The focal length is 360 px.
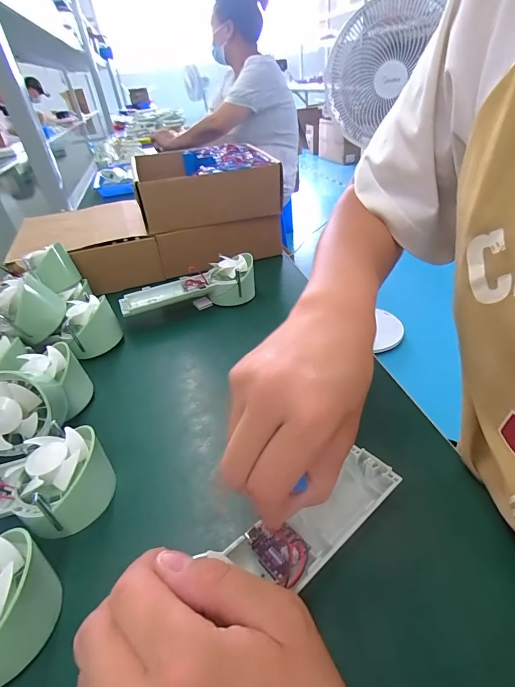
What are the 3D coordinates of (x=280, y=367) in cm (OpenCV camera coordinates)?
(1.2, 1.2, 18.0)

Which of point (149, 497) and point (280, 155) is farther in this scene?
point (280, 155)

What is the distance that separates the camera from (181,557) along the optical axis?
164mm

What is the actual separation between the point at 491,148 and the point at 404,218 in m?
0.100

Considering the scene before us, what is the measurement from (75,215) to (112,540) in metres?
0.538

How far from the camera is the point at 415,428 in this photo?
0.300 meters

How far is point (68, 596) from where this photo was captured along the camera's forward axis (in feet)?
0.713

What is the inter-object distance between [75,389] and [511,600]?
36.2cm

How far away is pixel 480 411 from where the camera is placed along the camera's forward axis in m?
0.226

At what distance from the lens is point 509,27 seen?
18.9 cm

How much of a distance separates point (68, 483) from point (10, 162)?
262.9 cm

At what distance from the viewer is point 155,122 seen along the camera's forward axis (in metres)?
2.382

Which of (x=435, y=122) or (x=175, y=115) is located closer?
(x=435, y=122)

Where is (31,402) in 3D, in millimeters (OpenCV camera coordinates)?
(-168, 44, 266)

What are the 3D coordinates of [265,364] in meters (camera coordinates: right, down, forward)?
(0.004, 0.011, 0.184)

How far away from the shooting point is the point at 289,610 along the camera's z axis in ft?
0.489

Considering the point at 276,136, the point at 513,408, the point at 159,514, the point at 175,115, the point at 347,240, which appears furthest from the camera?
the point at 175,115

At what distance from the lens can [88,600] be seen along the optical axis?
0.709ft

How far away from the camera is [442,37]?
0.231 meters

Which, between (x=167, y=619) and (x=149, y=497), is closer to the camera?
(x=167, y=619)

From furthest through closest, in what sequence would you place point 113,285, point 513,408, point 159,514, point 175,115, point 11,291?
point 175,115 → point 113,285 → point 11,291 → point 159,514 → point 513,408

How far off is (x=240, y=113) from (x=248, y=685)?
5.756 feet

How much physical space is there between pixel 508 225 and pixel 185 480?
0.268m
